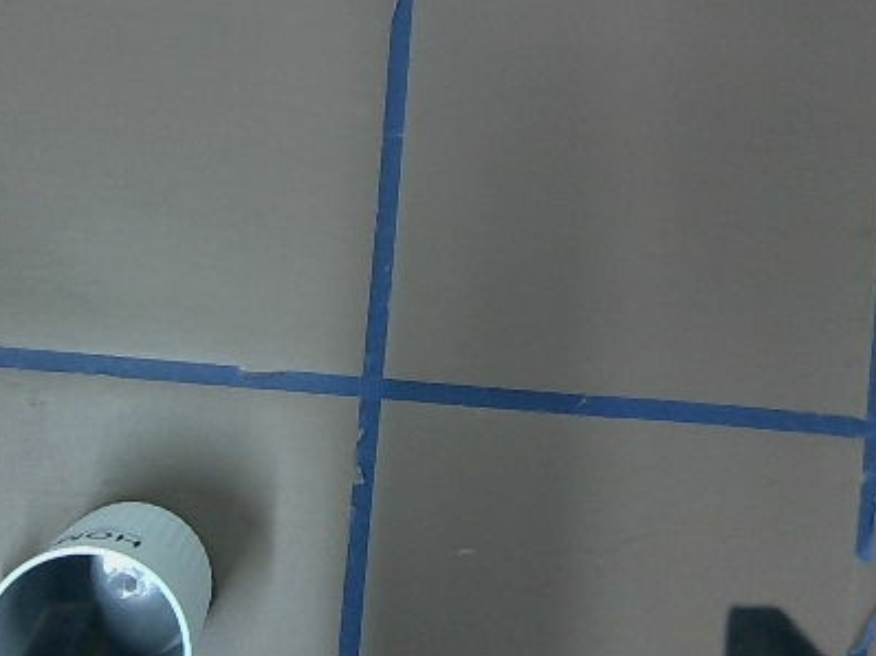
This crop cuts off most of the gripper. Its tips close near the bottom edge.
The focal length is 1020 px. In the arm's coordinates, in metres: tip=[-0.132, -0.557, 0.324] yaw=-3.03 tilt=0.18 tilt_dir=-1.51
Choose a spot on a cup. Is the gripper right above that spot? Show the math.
Cup: pixel (133, 558)
Where the gripper would land: (356, 429)
Error right in the image ≈ -0.089 m
Error up in the image ≈ -0.038 m
Image right, in the arm's axes = (cos(yaw), sin(yaw)) = (cos(-3.03), sin(-3.03)) = (-0.994, -0.111)
Image up, in the arm's axes = (-sin(yaw), cos(yaw)) = (0.111, -0.994)
Move = error right × image right + error up × image up = -0.089 × (-0.994, -0.111) + (-0.038) × (0.111, -0.994) = (0.084, 0.048) m
Target = tip + move = (-0.132, -0.557) + (0.084, 0.048) = (-0.048, -0.509) m
Length of the move = √(0.084² + 0.048²) = 0.097 m
Lined up (within 0.02 m)? 0.097 ≥ 0.02, so no
